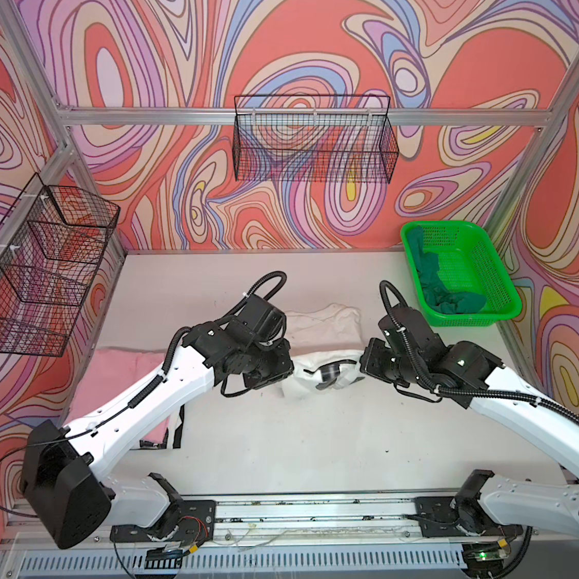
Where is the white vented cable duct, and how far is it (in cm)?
(426, 560), 70.9 cm
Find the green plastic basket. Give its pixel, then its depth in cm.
(450, 264), 121.5 cm
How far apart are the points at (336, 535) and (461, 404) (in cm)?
41.1
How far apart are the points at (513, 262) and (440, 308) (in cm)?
31.7
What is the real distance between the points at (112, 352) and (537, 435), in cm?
89.1
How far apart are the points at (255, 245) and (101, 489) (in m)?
0.936
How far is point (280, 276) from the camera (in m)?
0.644
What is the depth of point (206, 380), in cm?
51.2
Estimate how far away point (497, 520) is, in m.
0.621
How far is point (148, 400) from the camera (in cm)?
45.9
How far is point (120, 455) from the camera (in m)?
0.446
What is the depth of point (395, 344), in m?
0.591
